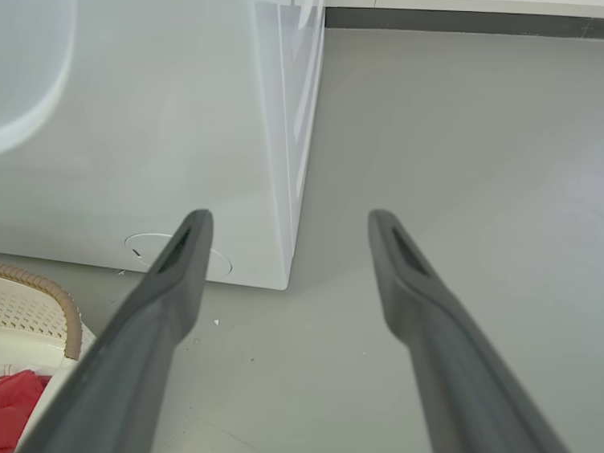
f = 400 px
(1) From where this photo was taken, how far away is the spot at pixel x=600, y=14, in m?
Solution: About 0.70m from the camera.
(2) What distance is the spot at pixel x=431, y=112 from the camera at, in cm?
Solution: That's 67cm.
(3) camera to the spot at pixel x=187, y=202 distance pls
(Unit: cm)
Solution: Looks like 33cm.
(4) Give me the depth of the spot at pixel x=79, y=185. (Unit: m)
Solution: Roughly 0.32m from the viewpoint.
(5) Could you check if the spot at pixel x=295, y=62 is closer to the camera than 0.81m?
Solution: Yes.
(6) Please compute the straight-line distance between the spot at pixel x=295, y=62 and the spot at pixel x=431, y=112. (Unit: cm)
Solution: That's roughly 40cm.
